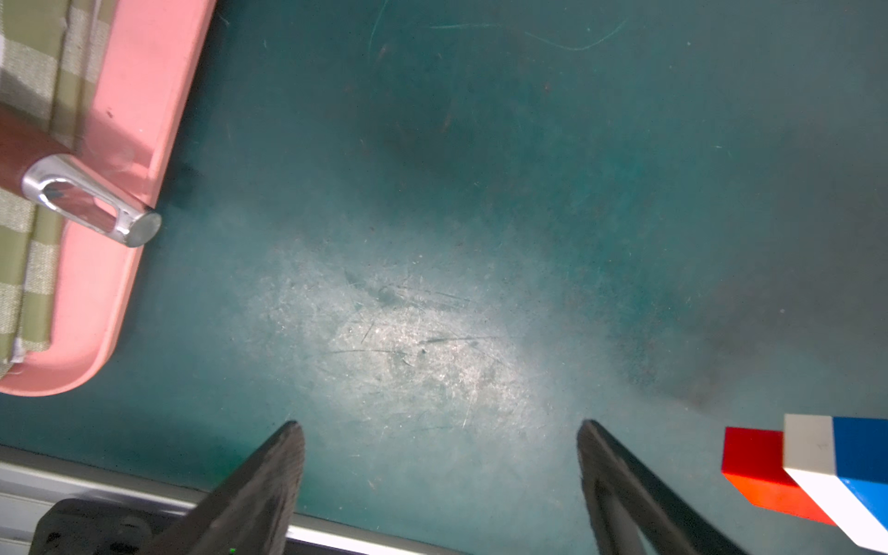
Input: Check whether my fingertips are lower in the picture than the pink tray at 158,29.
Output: Yes.
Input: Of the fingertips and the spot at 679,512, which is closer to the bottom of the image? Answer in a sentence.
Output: The spot at 679,512 is nearer the bottom of the image than the fingertips.
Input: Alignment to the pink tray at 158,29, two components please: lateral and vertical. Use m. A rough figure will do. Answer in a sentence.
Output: The sideways and vertical offset from the gripper's axis to the pink tray at 158,29 is 0.12 m to the left and 0.11 m up.
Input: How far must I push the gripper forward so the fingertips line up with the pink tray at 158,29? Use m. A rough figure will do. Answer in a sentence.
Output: Along where the gripper points, the separation between its tips and the pink tray at 158,29 is 0.10 m.
